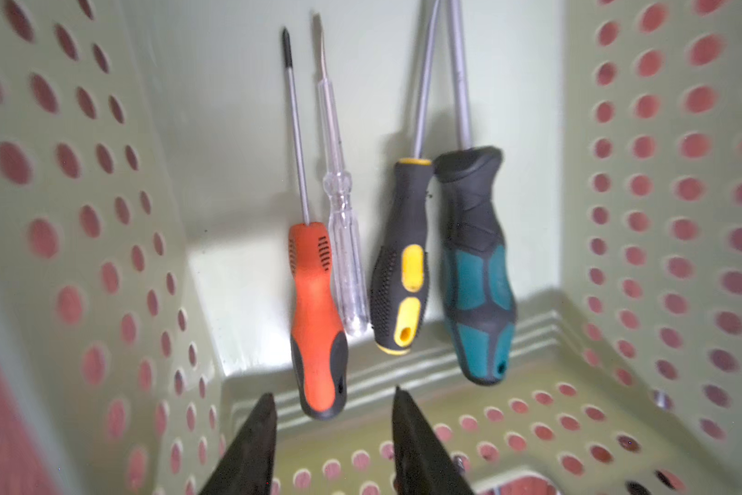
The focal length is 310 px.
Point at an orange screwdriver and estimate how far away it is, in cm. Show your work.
Pixel: (317, 328)
Endpoints: (284, 28), (327, 418)
Apparent size = sqrt((327 - 284)^2 + (418 - 28)^2) = 392 px
Real size: about 15.8 cm
Distance = focal length * real size / apparent size = 310 * 15.8 / 392 = 12.5 cm
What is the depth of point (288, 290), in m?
0.151
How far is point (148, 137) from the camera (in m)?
0.122
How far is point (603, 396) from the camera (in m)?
0.159
